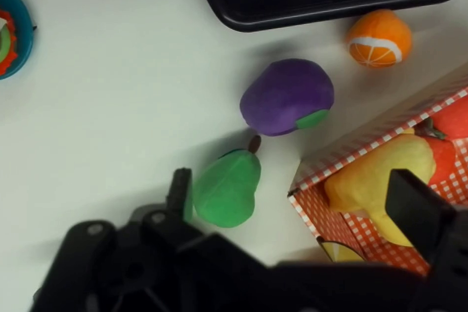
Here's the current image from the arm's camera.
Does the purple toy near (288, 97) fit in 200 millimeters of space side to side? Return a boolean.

true

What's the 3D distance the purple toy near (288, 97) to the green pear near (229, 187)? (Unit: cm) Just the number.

9.9

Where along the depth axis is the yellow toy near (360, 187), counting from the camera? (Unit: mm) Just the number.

308

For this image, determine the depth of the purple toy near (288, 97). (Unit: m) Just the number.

0.314

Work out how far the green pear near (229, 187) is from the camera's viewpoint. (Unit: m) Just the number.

0.337

